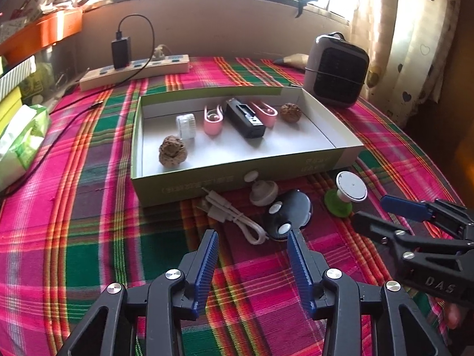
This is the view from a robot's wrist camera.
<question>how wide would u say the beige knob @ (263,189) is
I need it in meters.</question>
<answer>around 0.022 m</answer>
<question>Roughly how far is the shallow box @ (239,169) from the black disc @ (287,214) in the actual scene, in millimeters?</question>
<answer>around 51 mm</answer>
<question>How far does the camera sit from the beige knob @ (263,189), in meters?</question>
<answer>around 0.165 m</answer>
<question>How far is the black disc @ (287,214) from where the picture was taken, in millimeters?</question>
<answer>around 150 mm</answer>
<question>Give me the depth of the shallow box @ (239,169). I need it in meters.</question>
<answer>around 0.162 m</answer>
